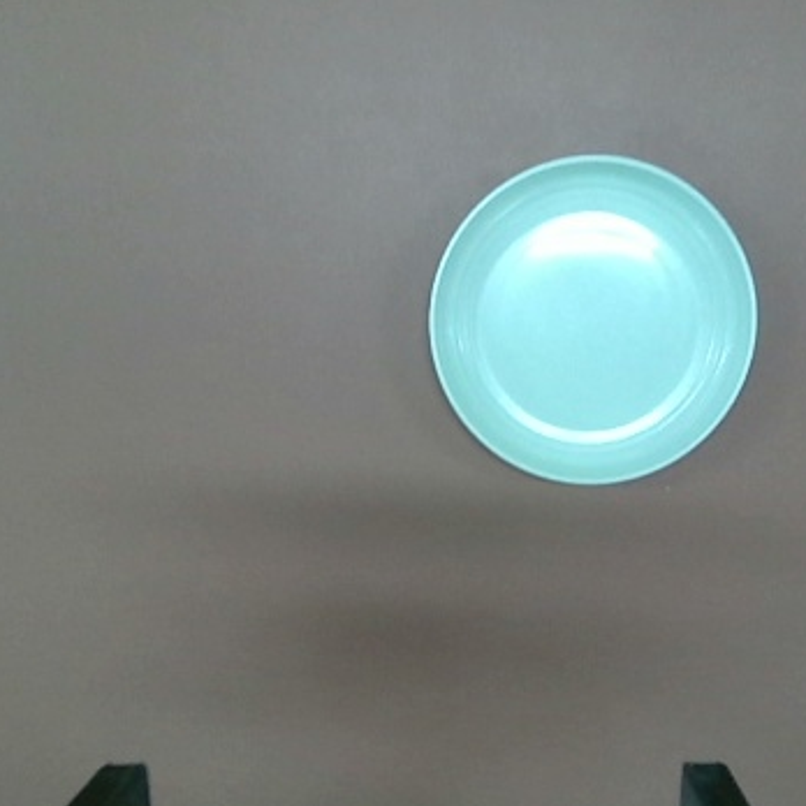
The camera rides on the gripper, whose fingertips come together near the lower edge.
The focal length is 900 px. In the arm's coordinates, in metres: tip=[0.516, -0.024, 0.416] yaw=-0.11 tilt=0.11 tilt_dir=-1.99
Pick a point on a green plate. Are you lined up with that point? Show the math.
Green plate: at (594, 292)
Where the gripper would land: (480, 418)
Error right in the image ≈ 0.071 m
Error up in the image ≈ 0.075 m
Image right, in the arm's axes = (cos(yaw), sin(yaw)) = (cos(-0.11), sin(-0.11)) = (0.994, -0.110)
Image up, in the arm's axes = (-sin(yaw), cos(yaw)) = (0.110, 0.994)
Move = error right · image right + error up · image up = 0.071 · (0.994, -0.110) + 0.075 · (0.110, 0.994) = (0.079, 0.067) m
New position = tip + move = (0.516, -0.024) + (0.079, 0.067) = (0.595, 0.043) m
Distance to move = √(0.079² + 0.067²) = 0.104 m
Lined up (within 0.02 m)? 0.104 ≥ 0.02, so no
